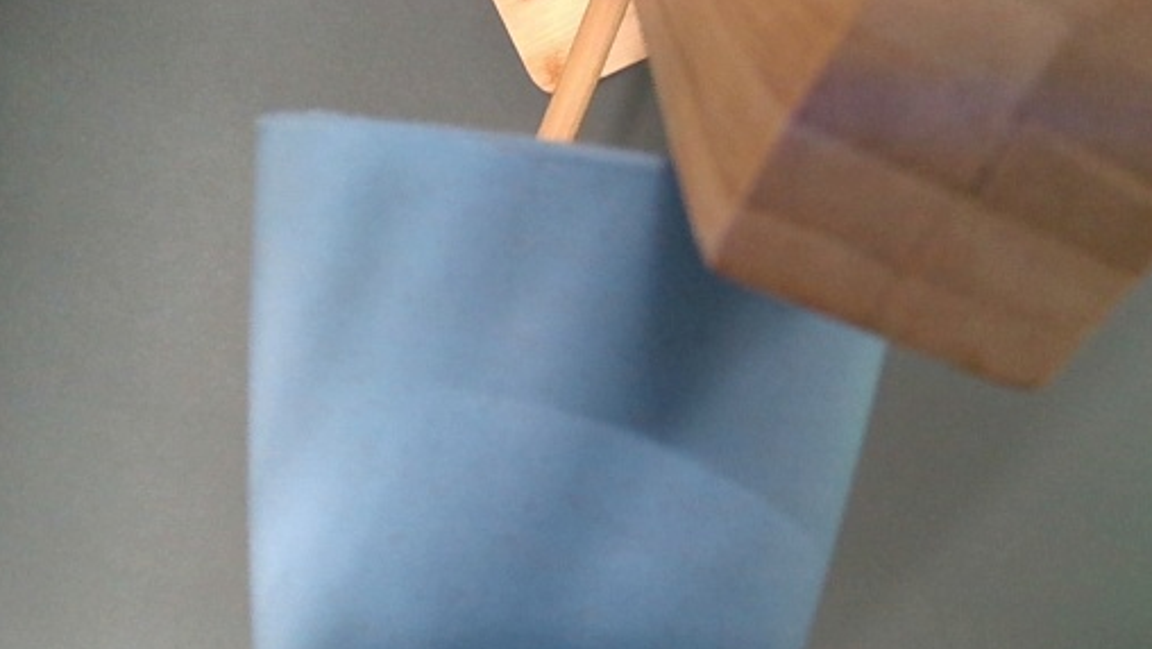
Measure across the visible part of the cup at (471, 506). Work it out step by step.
Physical size ≈ 7.3 cm
Opposite edges: (253, 501), (838, 517)
Size in pixels = √((838 - 253)² + (517 - 501)²) = 585 px
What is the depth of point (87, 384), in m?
0.479
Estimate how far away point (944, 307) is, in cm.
6.3
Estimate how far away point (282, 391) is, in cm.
10.0
